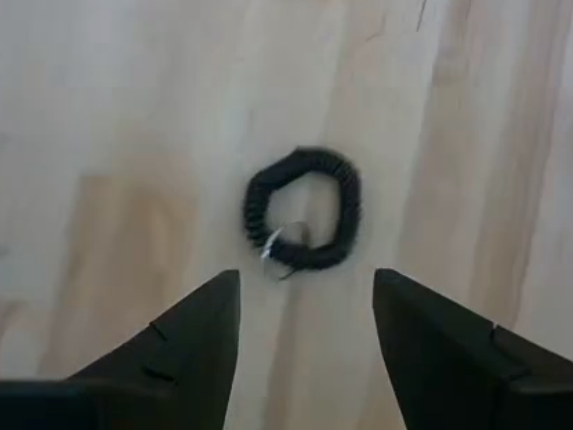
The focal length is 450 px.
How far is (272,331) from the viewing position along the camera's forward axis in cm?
18.5

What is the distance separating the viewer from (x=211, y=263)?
174 millimetres

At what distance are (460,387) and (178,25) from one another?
0.149 meters

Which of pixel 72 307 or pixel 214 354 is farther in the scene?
pixel 72 307

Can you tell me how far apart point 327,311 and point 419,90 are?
105 mm

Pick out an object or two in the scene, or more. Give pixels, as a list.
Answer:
- black coiled ring (303, 210)

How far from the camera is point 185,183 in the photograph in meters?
0.167

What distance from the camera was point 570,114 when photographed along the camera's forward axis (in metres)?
0.231

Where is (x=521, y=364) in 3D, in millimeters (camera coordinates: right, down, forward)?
(33, 21, 64)

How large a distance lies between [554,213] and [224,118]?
176mm

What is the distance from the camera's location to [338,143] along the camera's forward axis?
7.40 inches

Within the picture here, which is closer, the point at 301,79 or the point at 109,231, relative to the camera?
the point at 109,231

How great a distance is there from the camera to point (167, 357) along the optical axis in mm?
63

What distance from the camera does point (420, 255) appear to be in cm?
20.6

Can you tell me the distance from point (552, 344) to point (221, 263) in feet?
0.603

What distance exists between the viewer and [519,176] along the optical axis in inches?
8.77

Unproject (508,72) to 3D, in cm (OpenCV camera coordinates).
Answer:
(10.6, -6.8, 21.5)
